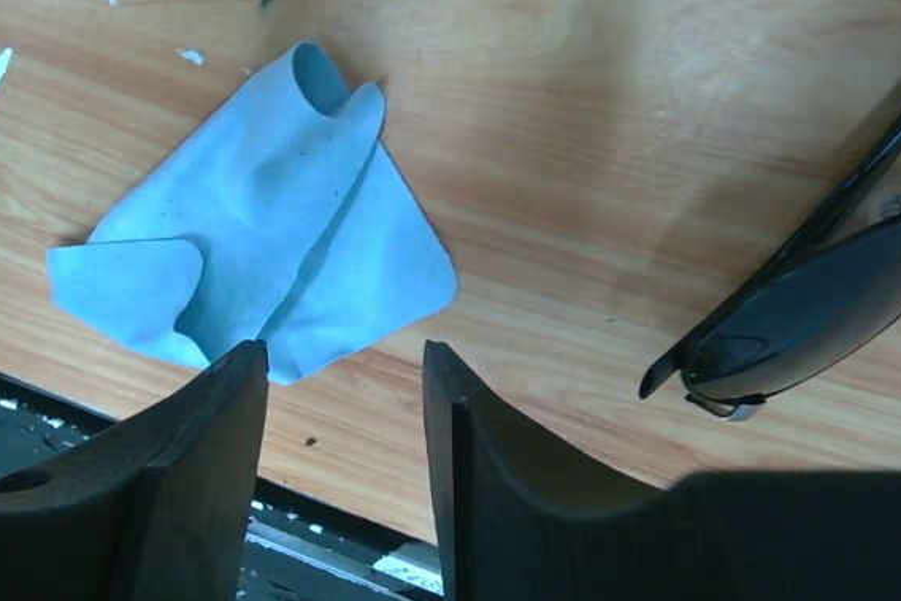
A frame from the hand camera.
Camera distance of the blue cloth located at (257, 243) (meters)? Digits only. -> 0.191
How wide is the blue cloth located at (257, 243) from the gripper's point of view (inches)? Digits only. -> 3.4
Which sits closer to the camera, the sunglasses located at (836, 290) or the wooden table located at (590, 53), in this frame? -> sunglasses
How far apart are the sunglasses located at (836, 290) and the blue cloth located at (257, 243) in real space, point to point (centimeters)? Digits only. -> 13.6
